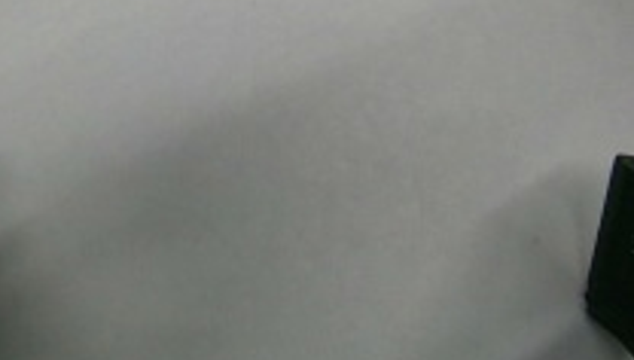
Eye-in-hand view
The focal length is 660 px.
| closer to camera (the spot at pixel 111,83 vs the spot at pixel 626,187) | The spot at pixel 626,187 |
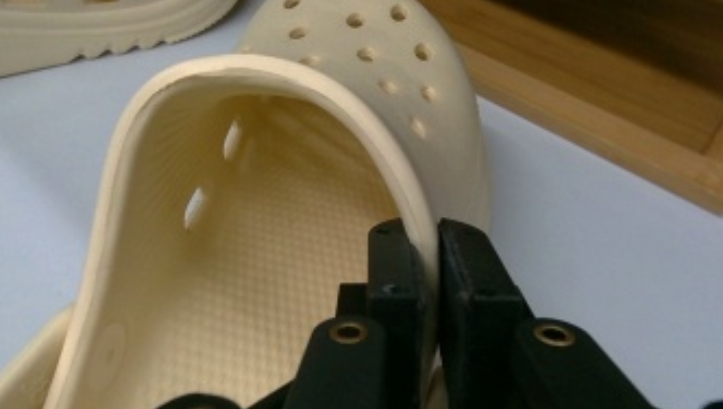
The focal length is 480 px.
| closer to camera (the spot at pixel 641,373 vs the three-tier wooden shoe rack located at 613,101) | The spot at pixel 641,373 |
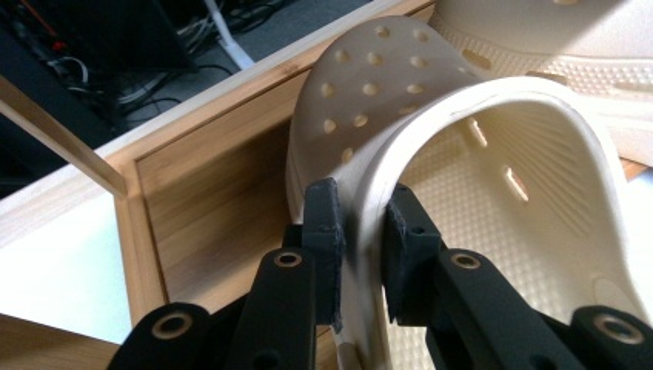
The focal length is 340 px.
| closer to camera (the spot at pixel 59,110 vs the spot at pixel 162,199) | The spot at pixel 162,199 |
